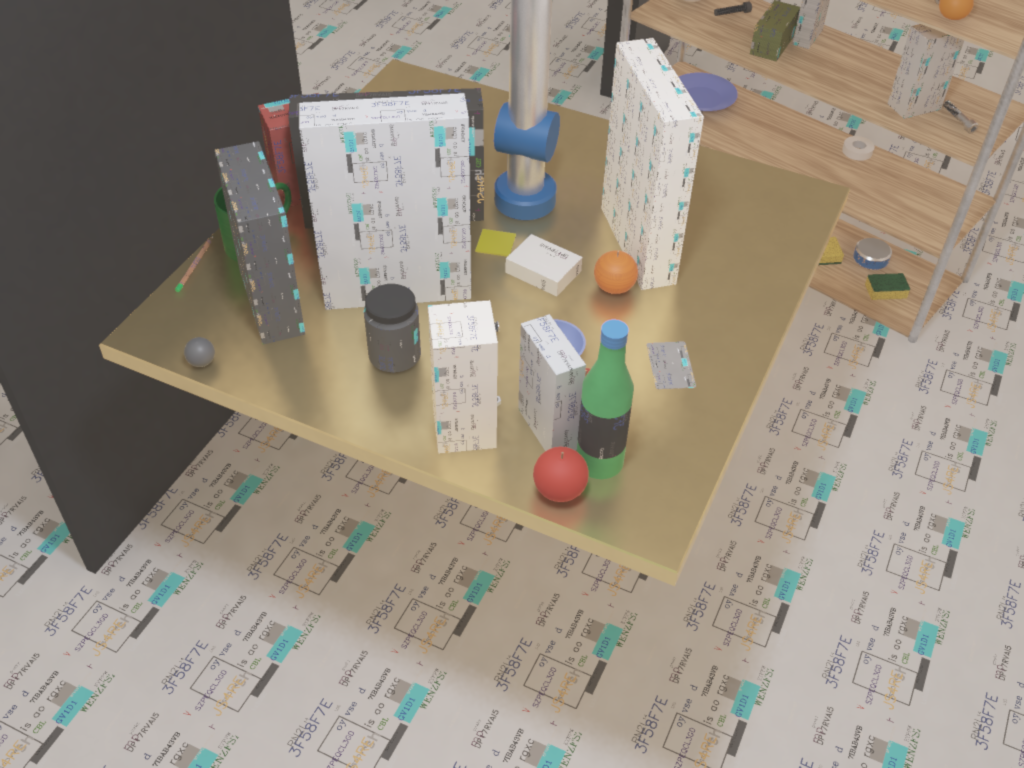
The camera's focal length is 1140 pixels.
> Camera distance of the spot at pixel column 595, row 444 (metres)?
1.36 m
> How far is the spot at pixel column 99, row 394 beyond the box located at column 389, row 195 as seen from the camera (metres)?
0.48 m
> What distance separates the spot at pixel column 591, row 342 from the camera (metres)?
1.57 m
